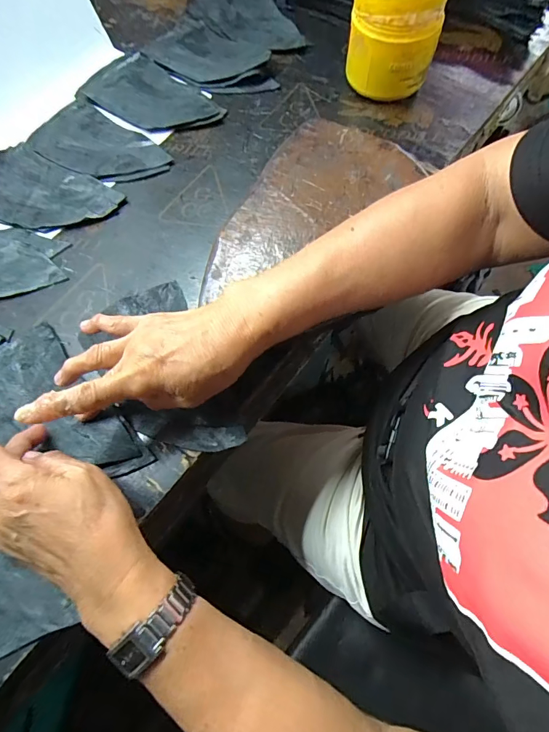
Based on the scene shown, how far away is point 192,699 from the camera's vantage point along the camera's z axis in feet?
0.754

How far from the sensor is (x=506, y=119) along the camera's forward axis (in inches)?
21.59

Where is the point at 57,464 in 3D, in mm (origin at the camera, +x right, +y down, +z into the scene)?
(-149, 68, 279)

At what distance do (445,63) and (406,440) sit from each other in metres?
0.481

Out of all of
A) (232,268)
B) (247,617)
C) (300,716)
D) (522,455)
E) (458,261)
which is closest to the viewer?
(522,455)

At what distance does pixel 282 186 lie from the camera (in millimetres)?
413

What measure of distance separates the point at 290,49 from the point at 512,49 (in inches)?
10.93

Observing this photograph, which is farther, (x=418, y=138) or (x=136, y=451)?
(x=418, y=138)

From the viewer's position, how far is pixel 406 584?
347 mm

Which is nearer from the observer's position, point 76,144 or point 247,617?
point 76,144

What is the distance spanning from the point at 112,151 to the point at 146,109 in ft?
0.227

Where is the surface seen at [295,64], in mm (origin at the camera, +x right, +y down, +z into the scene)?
(27, -377, 509)

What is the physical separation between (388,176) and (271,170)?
0.120 m

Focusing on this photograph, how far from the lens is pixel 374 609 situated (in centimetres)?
41.3

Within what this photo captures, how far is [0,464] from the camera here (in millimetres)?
254

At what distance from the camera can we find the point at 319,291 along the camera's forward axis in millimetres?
294

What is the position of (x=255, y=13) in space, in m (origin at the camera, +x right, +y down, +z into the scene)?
(-0.026, -0.466, 0.538)

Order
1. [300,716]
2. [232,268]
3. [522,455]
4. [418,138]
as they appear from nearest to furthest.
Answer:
[522,455] → [300,716] → [232,268] → [418,138]

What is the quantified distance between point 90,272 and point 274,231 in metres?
0.187

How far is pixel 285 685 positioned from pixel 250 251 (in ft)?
1.100

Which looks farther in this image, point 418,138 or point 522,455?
point 418,138

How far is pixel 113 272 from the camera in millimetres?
405

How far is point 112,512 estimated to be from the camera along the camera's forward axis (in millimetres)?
260
